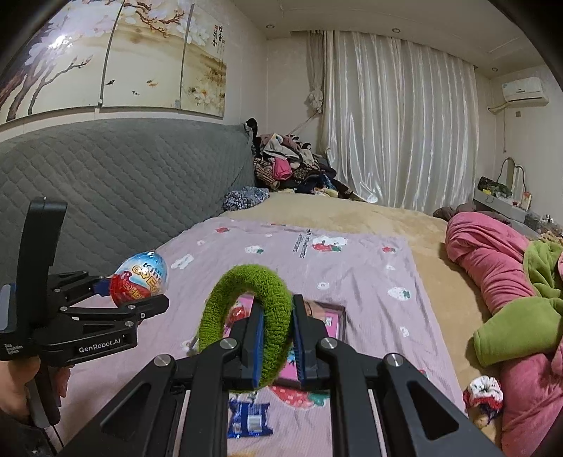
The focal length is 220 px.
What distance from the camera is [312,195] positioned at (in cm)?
169.5

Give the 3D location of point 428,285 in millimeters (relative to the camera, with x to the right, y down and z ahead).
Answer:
(513, 137, 606)

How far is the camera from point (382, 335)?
43.9 centimetres

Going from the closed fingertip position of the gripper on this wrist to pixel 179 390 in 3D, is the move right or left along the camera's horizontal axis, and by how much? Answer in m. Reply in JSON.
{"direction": "left", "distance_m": 0.036}

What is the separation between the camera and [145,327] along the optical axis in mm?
434

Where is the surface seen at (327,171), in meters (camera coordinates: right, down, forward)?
(0.508, -0.797, 2.178)

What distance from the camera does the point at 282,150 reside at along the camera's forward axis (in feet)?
6.34

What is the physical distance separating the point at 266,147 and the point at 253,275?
81.95 inches

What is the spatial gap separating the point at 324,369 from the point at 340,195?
2.24 m

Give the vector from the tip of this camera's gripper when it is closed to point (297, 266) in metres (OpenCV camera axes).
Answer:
(0.057, 0.031, 0.580)

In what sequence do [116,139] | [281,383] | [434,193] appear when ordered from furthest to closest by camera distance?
1. [434,193]
2. [116,139]
3. [281,383]

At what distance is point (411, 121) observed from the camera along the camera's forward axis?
6.270 feet

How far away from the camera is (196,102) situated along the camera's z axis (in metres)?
1.23

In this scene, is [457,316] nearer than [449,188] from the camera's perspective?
Yes

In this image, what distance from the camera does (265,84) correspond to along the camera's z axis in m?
2.27

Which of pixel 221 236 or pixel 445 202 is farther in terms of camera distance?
pixel 445 202

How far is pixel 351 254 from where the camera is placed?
788 millimetres

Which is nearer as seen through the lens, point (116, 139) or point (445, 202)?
point (116, 139)

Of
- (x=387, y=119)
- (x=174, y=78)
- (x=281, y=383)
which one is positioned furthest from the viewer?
(x=387, y=119)

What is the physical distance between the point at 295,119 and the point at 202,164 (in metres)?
1.80

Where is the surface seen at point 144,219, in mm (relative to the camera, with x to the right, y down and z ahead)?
(-576, -114, 791)

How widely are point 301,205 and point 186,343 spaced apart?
1173 mm

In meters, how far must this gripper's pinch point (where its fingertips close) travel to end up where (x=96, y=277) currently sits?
0.20

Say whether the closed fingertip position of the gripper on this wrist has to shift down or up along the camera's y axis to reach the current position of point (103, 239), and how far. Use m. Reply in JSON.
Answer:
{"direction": "up", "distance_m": 0.061}

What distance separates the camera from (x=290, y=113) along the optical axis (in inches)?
93.90

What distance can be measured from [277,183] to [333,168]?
2.511 ft

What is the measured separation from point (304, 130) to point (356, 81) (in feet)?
3.12
